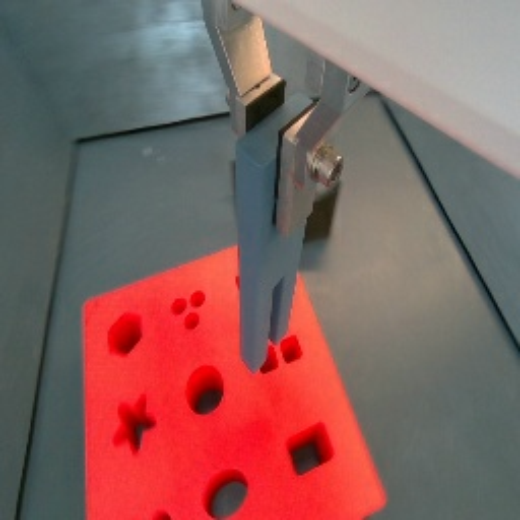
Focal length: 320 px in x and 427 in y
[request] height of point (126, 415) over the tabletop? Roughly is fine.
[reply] Roughly 4 cm
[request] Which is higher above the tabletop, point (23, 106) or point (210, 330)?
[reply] Point (23, 106)
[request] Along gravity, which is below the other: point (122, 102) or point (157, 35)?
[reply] Point (122, 102)
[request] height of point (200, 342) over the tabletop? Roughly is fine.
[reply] Roughly 5 cm
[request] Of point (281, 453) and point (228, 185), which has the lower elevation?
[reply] Point (228, 185)
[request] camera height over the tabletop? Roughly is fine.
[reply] Roughly 34 cm
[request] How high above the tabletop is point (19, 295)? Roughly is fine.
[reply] Roughly 4 cm
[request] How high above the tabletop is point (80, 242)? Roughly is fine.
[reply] Roughly 0 cm
